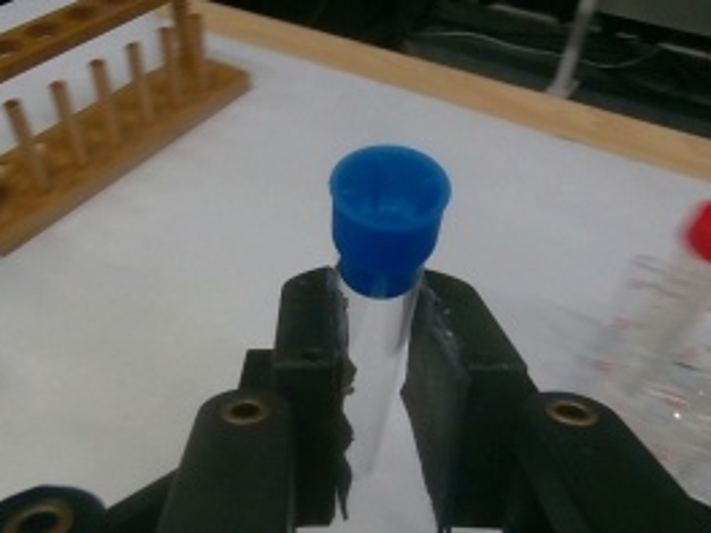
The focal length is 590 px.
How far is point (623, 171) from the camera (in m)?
0.408
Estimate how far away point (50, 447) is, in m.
0.259
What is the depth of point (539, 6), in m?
2.019
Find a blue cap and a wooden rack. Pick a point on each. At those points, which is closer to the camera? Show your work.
Blue cap: pixel (390, 185), depth ≈ 6.8 cm
Wooden rack: pixel (4, 201), depth ≈ 35.3 cm
Depths: 6.8 < 35.3
Closer: blue cap
